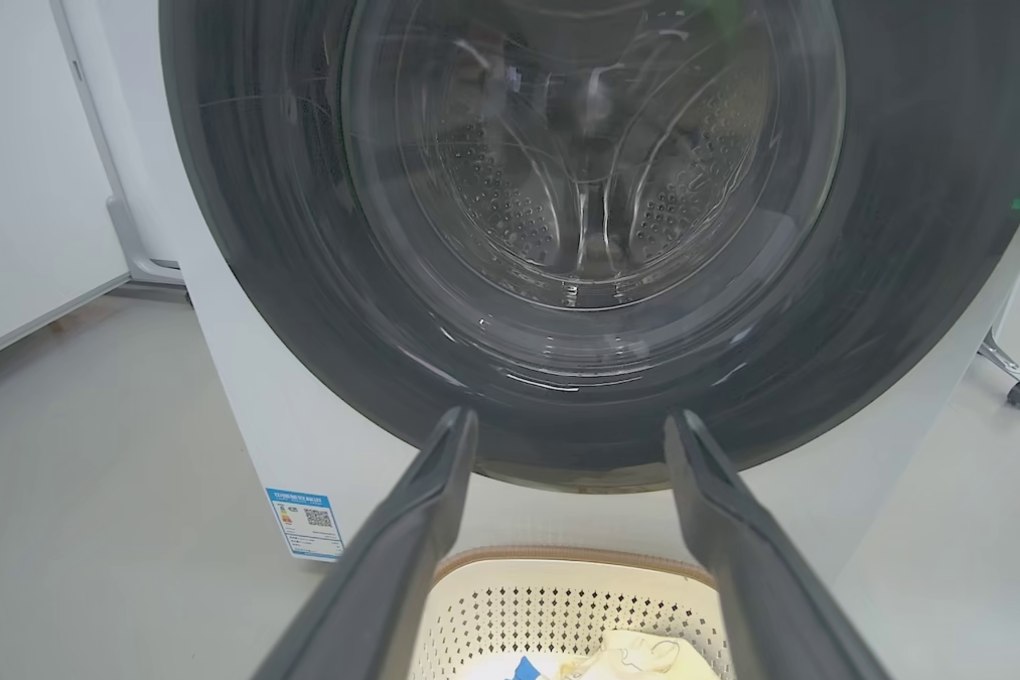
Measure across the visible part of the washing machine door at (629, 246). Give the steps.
Real span ~ 45.9 cm
Opposite edges: (217, 246), (1007, 246)
Span in the image = 1007 - 217 = 790 px
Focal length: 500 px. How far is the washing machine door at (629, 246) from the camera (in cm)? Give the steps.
Distance = focal length * real span / span in the image = 500 * 45.9 / 790 = 29.1 cm
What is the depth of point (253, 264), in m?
0.316
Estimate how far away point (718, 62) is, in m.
0.295
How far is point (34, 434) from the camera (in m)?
0.693
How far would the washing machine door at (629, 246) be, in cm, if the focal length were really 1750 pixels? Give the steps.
Distance = focal length * real span / span in the image = 1750 * 45.9 / 790 = 101.7 cm
